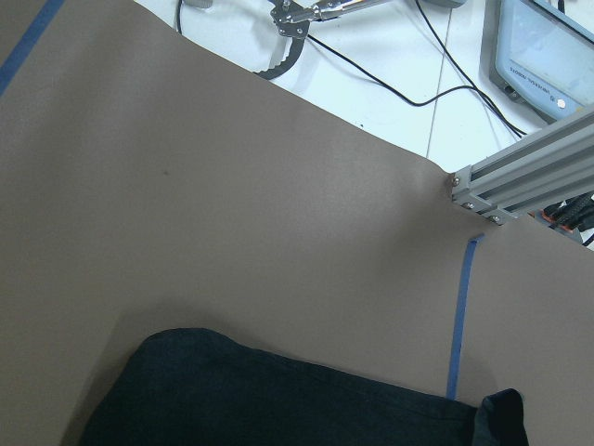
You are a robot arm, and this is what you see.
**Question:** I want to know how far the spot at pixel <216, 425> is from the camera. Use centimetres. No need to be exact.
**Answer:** 27cm, roughly.

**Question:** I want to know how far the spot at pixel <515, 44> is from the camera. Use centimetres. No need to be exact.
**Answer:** 67cm, roughly.

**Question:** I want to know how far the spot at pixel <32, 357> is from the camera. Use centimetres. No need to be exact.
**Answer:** 25cm, roughly.

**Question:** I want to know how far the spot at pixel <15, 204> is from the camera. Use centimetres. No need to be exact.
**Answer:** 27cm, roughly.

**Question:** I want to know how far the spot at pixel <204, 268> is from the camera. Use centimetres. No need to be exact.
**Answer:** 31cm, roughly.

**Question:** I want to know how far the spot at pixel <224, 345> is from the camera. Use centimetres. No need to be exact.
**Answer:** 29cm, roughly.

